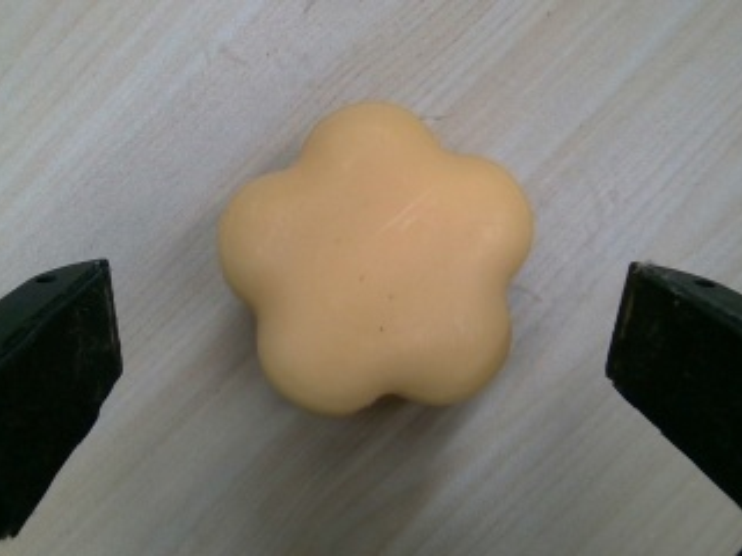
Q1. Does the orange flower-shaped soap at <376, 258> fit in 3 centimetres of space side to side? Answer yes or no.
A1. no

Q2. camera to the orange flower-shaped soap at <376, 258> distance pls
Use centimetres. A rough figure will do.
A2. 9 centimetres

